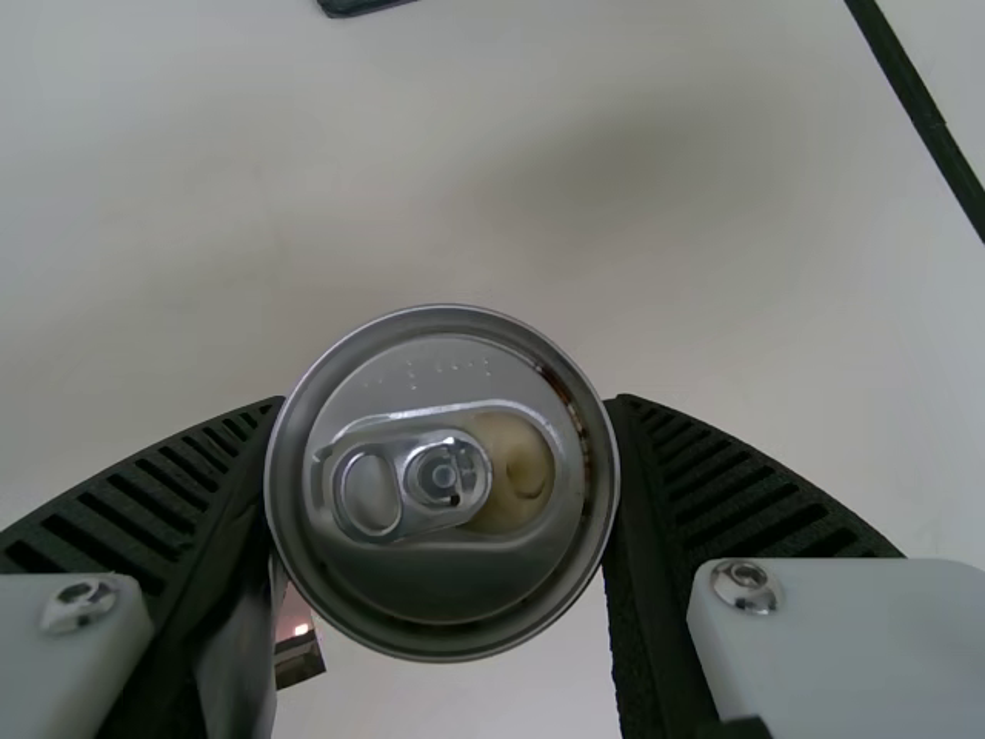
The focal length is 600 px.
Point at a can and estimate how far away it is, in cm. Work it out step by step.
Location: (442, 478)
Opposite edges: (441, 305), (441, 661)
Apparent span = 661 - 305 = 356 px
Physical span ≈ 6.1 cm
Distance = focal length * physical span / apparent span = 600 * 6.1 / 356 = 10.3 cm
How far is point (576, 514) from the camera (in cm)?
10.4
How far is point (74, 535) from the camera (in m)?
0.081
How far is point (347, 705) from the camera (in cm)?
25.3
